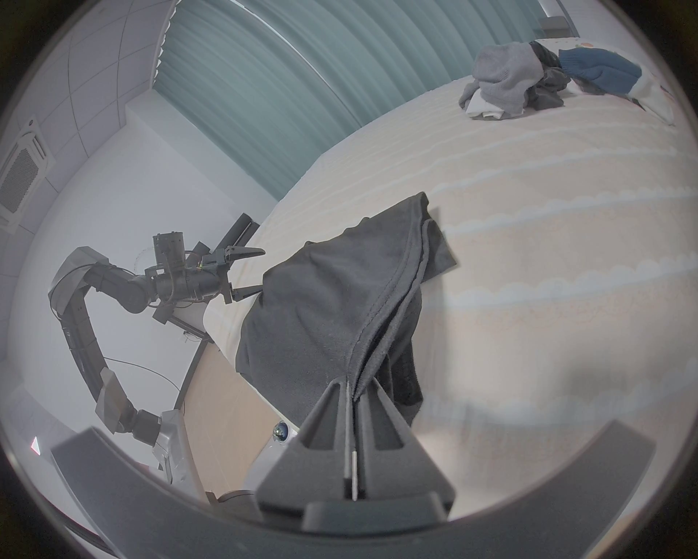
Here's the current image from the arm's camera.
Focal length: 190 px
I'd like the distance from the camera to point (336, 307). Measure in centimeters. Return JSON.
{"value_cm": 18.3}
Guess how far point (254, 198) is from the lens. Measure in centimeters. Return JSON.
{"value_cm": 222.2}
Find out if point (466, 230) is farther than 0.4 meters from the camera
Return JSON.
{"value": false}
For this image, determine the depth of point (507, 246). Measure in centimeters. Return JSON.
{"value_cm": 12.2}
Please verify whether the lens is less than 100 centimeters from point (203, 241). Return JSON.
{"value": false}
